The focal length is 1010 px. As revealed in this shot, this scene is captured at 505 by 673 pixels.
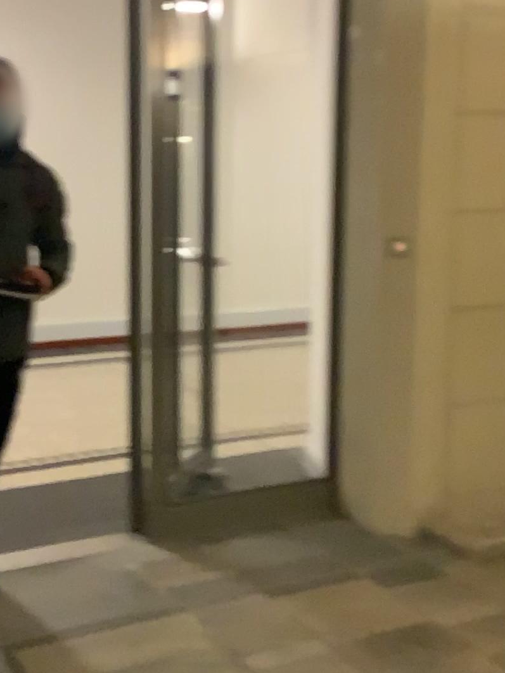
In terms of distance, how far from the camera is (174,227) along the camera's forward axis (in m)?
3.75

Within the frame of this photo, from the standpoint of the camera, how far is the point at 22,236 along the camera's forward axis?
3196mm

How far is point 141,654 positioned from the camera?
3110 millimetres

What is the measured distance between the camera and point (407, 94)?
3.90 metres

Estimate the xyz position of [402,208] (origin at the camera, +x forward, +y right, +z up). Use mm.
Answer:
(3993, 594, 508)

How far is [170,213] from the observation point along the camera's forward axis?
3.74 metres

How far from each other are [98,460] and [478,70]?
2.41 m

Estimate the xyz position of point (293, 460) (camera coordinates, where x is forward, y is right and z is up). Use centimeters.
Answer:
(464, 19, -56)

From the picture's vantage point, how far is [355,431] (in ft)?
14.1

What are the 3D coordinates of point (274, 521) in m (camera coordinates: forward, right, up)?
(4.19, 0.09, -0.76)

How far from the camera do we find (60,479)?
461cm

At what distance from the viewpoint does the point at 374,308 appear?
416 centimetres

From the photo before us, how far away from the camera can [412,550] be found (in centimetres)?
397
